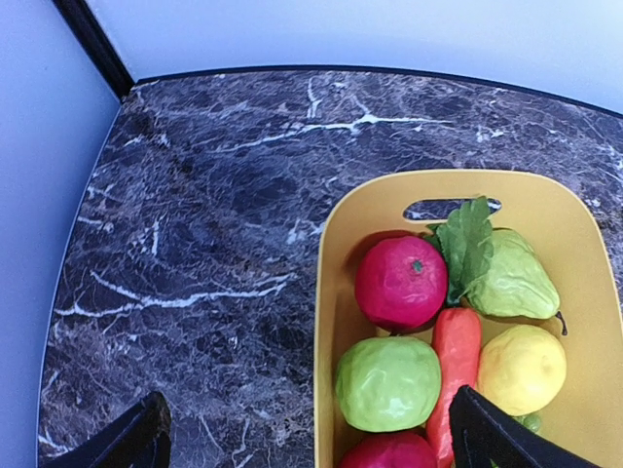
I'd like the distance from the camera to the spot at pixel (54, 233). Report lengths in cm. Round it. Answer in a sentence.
The spot at pixel (54, 233) appears at a camera distance of 34 centimeters.

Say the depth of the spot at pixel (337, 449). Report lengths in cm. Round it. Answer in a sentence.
The estimated depth of the spot at pixel (337, 449) from the camera is 21 centimeters.

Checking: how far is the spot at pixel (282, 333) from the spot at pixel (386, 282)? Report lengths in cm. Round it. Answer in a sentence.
The Euclidean distance from the spot at pixel (282, 333) to the spot at pixel (386, 282) measures 11 centimeters.

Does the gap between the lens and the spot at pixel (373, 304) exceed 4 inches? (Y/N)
Y

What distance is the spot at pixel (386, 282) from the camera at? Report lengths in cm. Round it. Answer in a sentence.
Looking through the camera, the spot at pixel (386, 282) is about 23 centimeters away.

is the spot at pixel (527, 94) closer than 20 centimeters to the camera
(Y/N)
N

